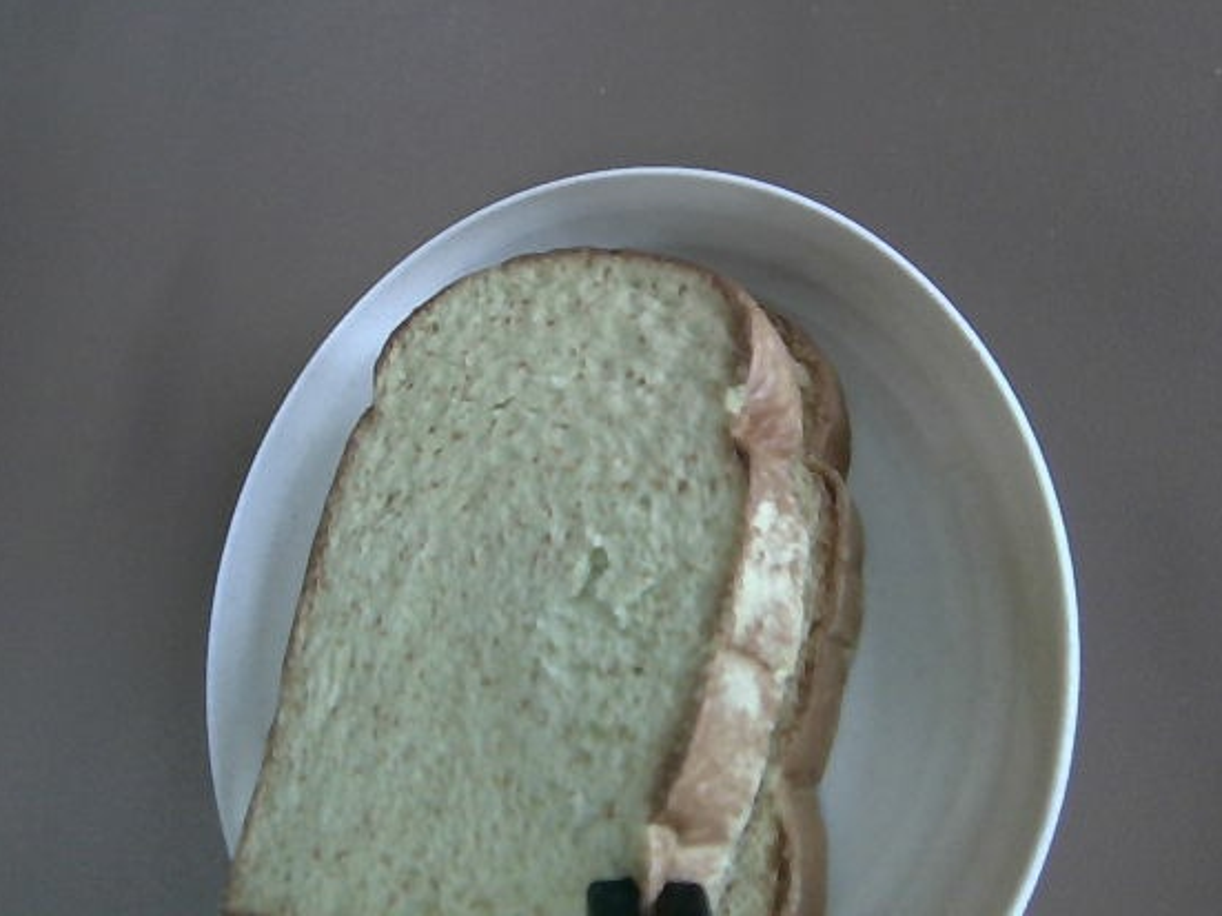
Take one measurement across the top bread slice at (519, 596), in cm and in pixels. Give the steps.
True size ≈ 11.4 cm
Edges: (310, 566), (850, 644)
Size in the image = √((850 − 310)² + (644 − 566)²) = 546 px
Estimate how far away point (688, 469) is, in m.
0.18
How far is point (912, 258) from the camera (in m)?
0.22
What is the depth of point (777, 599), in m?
0.17
